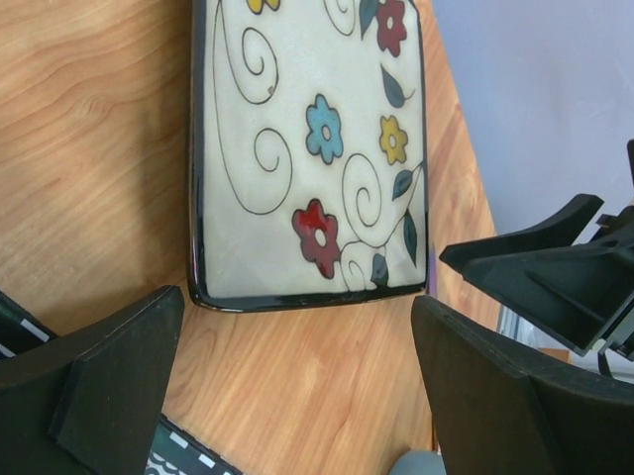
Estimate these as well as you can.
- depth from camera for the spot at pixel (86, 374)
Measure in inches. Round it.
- roughly 3 in
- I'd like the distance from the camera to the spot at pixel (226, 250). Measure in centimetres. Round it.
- roughly 15 cm
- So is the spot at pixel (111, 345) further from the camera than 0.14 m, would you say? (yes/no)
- no
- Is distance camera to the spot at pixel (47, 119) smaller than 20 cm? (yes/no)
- yes
